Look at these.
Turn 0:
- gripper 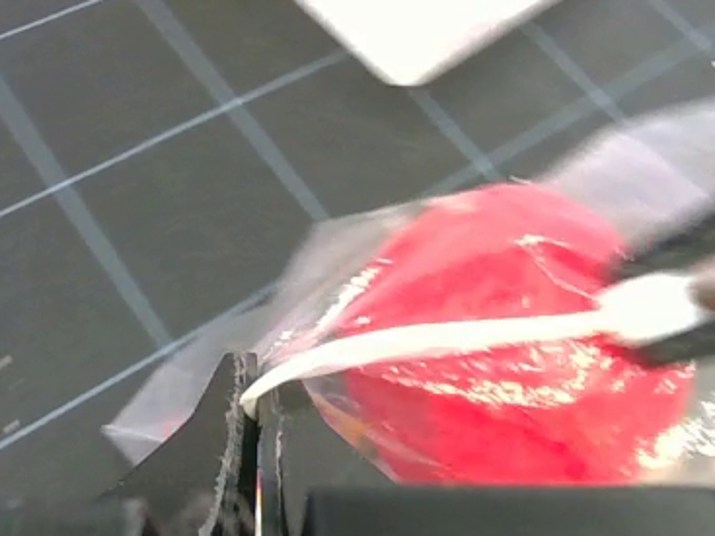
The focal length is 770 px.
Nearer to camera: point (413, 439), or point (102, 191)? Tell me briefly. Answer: It looks like point (413, 439) is nearer.
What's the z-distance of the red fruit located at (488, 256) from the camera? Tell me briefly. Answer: I'd say 6.1 in.
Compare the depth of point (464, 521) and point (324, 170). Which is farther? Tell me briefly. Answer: The more distant is point (324, 170).
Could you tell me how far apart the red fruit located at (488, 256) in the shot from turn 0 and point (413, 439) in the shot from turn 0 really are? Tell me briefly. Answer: The distance is about 1.5 in.
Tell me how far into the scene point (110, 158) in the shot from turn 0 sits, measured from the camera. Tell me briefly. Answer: It's 15.8 in away.
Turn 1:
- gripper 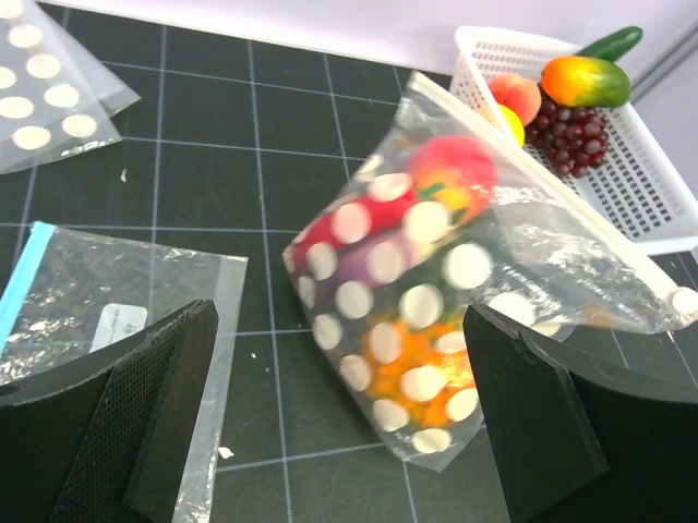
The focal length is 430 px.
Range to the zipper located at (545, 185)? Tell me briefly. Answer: 10.4 in from the camera.
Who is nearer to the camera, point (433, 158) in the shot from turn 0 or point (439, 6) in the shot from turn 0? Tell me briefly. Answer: It's point (439, 6) in the shot from turn 0.
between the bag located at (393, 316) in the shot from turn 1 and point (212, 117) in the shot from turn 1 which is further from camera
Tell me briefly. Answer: Point (212, 117) in the shot from turn 1 is the farther one.
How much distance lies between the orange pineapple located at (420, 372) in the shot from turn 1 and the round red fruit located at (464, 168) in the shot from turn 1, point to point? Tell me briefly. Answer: Straight line: 5.6 in.
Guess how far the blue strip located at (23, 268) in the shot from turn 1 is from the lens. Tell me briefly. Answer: Its depth is about 13.5 in.
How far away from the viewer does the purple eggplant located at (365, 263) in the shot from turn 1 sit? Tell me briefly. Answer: That's 12.3 in.
